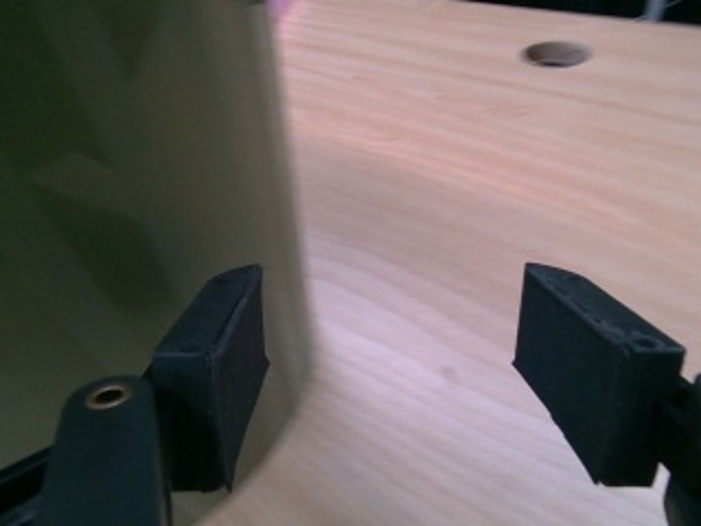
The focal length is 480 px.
Depth-wise, of the spot at (447, 36) and the spot at (401, 126), the nearer is the spot at (401, 126).
Depth-wise, of the spot at (566, 286) and the spot at (426, 292), the nearer is the spot at (566, 286).
Depth-wise, of the spot at (504, 123) and the spot at (97, 128), the nearer is the spot at (97, 128).
The spot at (20, 496) sits 6.0 cm from the camera.
Measured in 3D, the distance from the spot at (426, 292) to the spot at (566, 286) is 12.7 cm.
The real-world distance between the spot at (401, 126) and the spot at (504, 123) is approximately 6.7 cm.
The spot at (97, 128) and the spot at (20, 496) are 6.5 cm apart.
